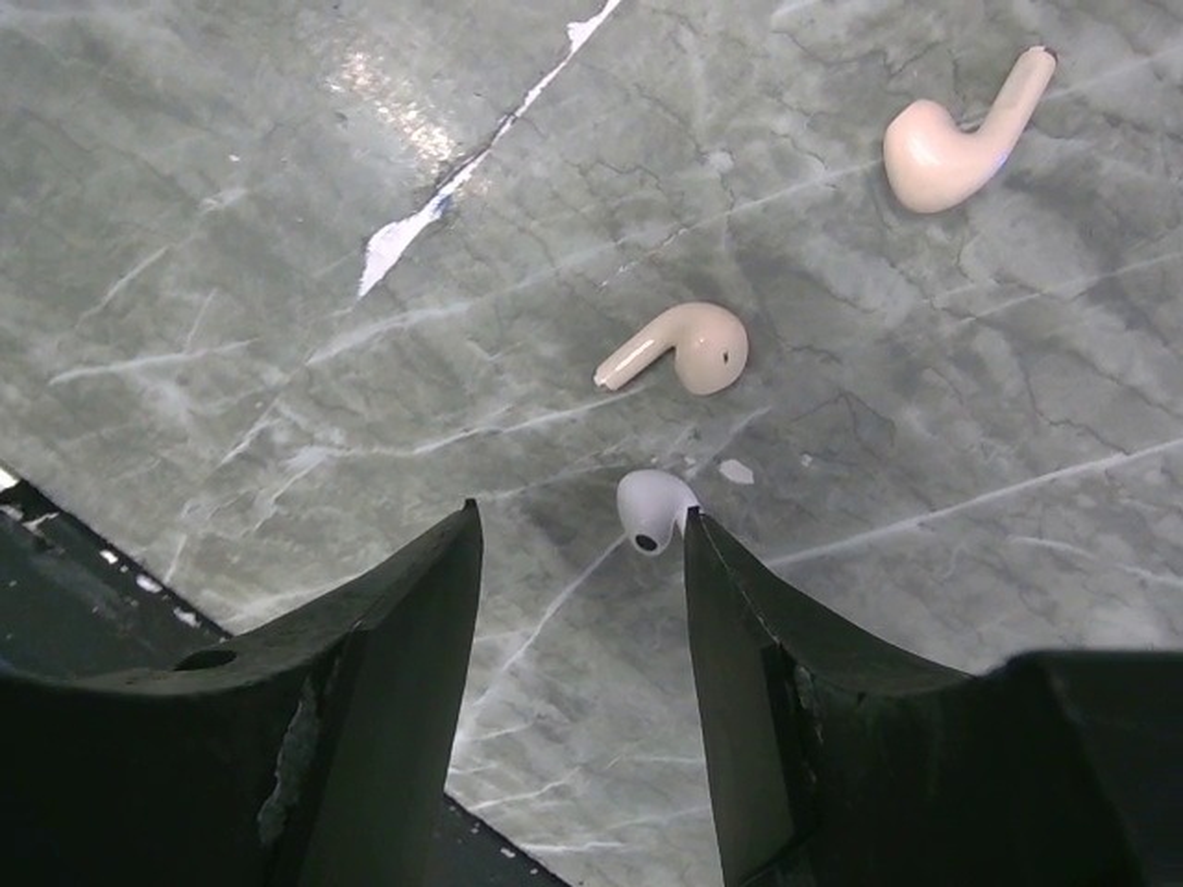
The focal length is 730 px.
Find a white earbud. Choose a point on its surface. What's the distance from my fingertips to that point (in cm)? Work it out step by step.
Where the fingertips would meet: pixel (578, 529), depth ≈ 14.9 cm
White earbud: pixel (655, 499), depth ≈ 15.5 cm
Ahead = object depth - fingertip depth = 15.5 - 14.9 = 0.6 cm
Right of the fingertips ≈ 1.6 cm
Down from the fingertips ≈ -0.6 cm
Straight-line distance = √(ahead² + right² + down²) = √(0.6² + 1.6² + (-0.6)²) = 1.8 cm
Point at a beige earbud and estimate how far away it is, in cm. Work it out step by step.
Position in the image: (705, 333)
Opposite edges: (626, 344), (747, 351)
Size in the image = √((747 - 626)² + (351 - 344)²) = 121 px
Actual size ≈ 2.5 cm
Depth = focal length × actual size / size in the image = 730 × 2.5 / 121 = 15.1 cm
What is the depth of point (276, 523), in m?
0.180
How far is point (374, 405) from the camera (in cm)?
16.4
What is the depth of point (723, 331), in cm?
13.9
